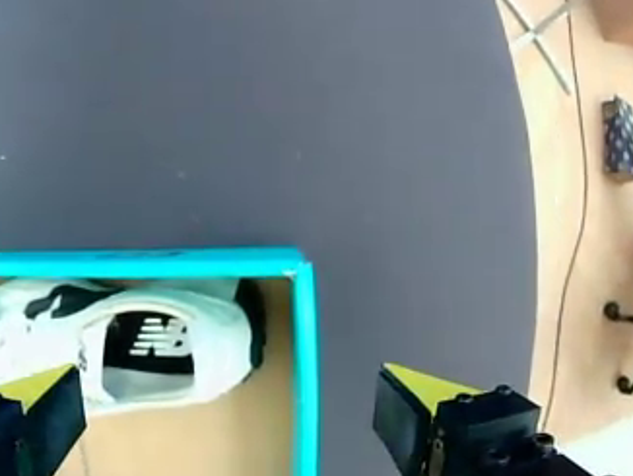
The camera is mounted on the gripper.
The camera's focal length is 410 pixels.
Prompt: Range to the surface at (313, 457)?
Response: 21.0 centimeters, roughly.

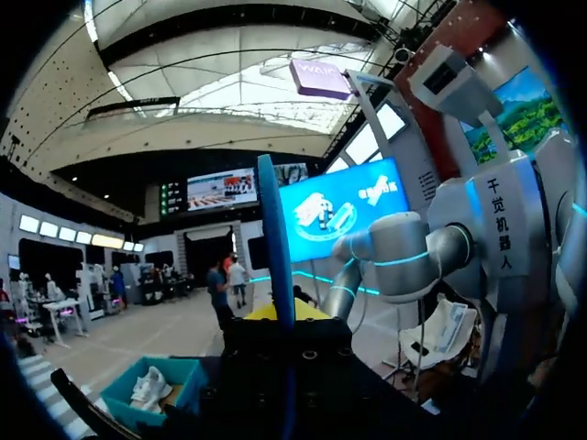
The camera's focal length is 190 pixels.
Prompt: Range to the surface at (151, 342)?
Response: 232.1 centimeters, roughly.

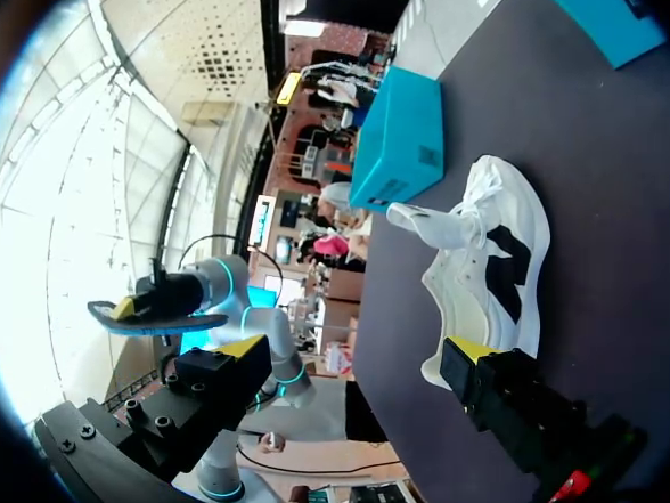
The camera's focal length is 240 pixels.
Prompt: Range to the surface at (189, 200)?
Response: 531.5 centimeters, roughly.

